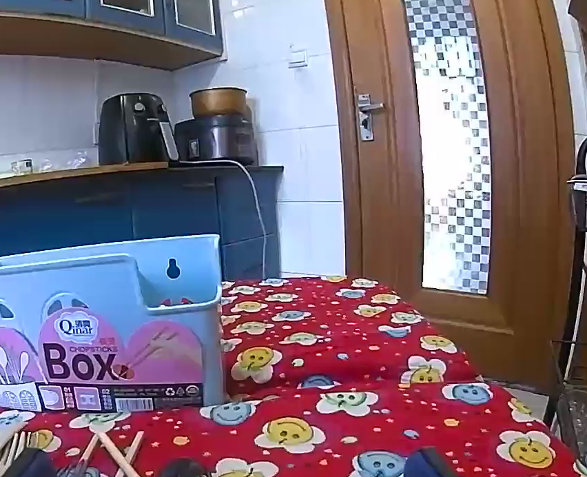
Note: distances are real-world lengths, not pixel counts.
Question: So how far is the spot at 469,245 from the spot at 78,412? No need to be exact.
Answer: Roughly 5 ft.

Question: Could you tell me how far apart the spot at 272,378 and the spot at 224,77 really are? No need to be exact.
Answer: About 6 ft apart.

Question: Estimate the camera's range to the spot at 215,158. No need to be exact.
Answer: Looks like 5 ft.

